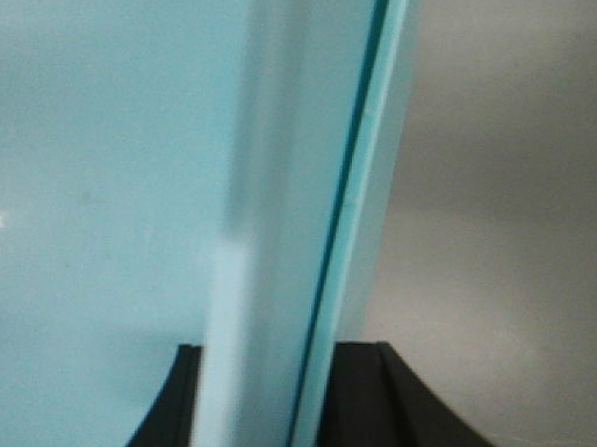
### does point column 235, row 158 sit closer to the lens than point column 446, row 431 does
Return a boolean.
False

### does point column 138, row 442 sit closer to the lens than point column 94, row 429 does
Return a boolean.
True

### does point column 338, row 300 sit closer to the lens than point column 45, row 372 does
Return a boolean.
True

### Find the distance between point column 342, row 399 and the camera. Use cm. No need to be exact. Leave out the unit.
9

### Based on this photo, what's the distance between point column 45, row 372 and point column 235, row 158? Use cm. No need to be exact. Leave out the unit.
8

